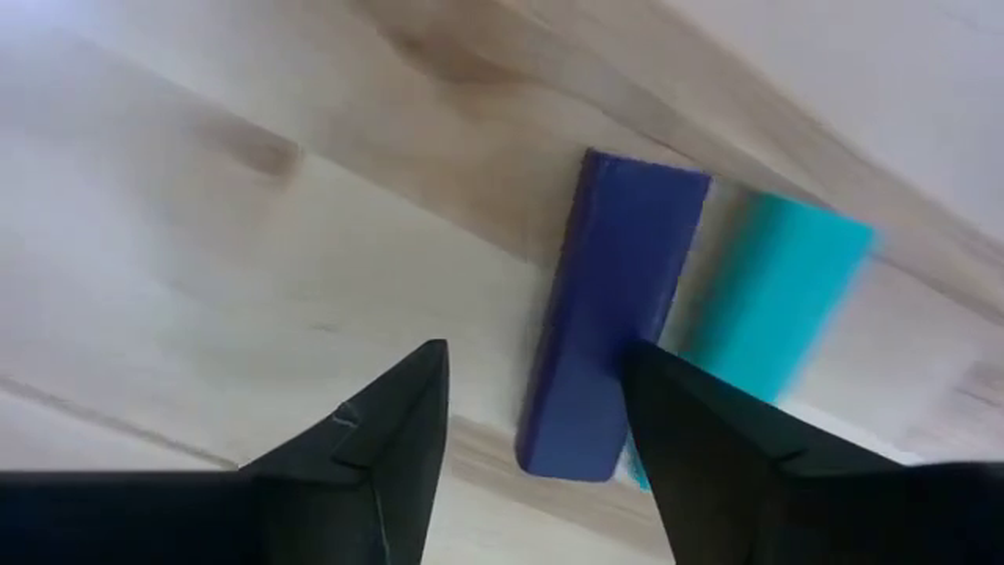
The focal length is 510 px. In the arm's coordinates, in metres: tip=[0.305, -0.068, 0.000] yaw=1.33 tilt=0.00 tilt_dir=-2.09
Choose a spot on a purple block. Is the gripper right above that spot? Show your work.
Purple block: at (611, 314)
Where the gripper would land: (547, 352)
Error right in the image: about 0.013 m
Error up in the image: about 0.009 m
Image right, in the arm's axes = (cos(yaw), sin(yaw)) = (cos(1.33), sin(1.33)) = (0.238, 0.971)
Image up, in the arm's axes = (-sin(yaw), cos(yaw)) = (-0.971, 0.238)
Move = error right * image right + error up * image up = 0.013 * (0.238, 0.971) + 0.009 * (-0.971, 0.238) = (-0.006, 0.015) m
Target = tip + move = (0.305, -0.068) + (-0.006, 0.015) = (0.299, -0.053) m
Distance to move = sqrt((-0.006)^2 + 0.015^2) = 0.016 m
Lined up (within 0.02 m)? 0.016 < 0.02, so yes
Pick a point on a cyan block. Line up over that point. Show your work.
Cyan block: at (771, 298)
Where the gripper would land: (547, 352)
Error right in the image: about 0.047 m
Error up in the image: about 0.015 m
Image right, in the arm's axes = (cos(yaw), sin(yaw)) = (cos(1.33), sin(1.33)) = (0.238, 0.971)
Image up, in the arm's axes = (-sin(yaw), cos(yaw)) = (-0.971, 0.238)
Move = error right * image right + error up * image up = 0.047 * (0.238, 0.971) + 0.015 * (-0.971, 0.238) = (-0.003, 0.049) m
Target = tip + move = (0.305, -0.068) + (-0.003, 0.049) = (0.302, -0.019) m
Distance to move = sqrt((-0.003)^2 + 0.049^2) = 0.049 m
Lined up before the move (within 0.02 m)? 0.049 >= 0.02, so no
